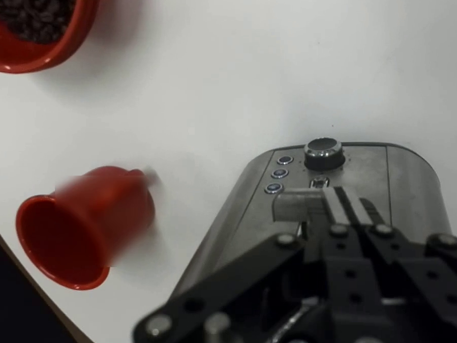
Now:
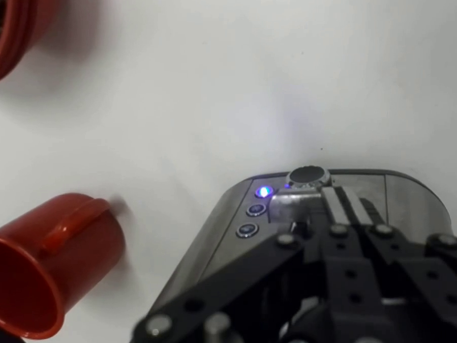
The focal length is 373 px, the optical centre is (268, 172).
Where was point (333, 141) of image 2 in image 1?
[342, 118]
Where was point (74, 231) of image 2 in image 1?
[117, 196]
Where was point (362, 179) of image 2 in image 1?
[368, 149]
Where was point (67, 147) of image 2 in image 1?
[106, 125]
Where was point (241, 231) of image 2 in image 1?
[269, 189]
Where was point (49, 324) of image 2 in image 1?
[95, 276]
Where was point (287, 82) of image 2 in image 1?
[303, 67]
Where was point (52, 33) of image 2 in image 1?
[98, 24]
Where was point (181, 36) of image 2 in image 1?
[213, 28]
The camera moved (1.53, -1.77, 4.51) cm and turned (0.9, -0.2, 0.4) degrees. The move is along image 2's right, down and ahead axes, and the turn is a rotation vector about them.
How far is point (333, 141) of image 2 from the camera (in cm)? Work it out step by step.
In image 1: (342, 118)
Lens distortion: small
With the camera's turn undone = (342, 118) rotated by (-0.9, 0.2, -0.4) degrees = (343, 123)
Disparity in y = 123 - 141 = -18 px
Pixels from centre = 123 - 172 = -49 px
Depth = (focal length * move down - pixels from centre * move ahead) / disparity = (373 * (-1.77) - (-49) * 4.51) / (-18) = (-660.21 - (-220.99)) / (-18) = -439.22 / (-18) = 24.4 cm
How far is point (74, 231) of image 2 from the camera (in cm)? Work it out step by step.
In image 1: (117, 196)
Lens distortion: small
With the camera's turn undone = (117, 196) rotated by (-0.9, 0.2, -0.4) degrees = (119, 203)
Disparity in x = 119 - 74 = 45 px
Pixels from centre = 119 - 268 = -149 px
Depth = (focal length * move right - pixels from centre * move ahead) / disparity = (373 * 1.53 - (-149) * 4.51) / 45 = (570.69 - (-671.99)) / 45 = 1242.68 / 45 = 27.6 cm
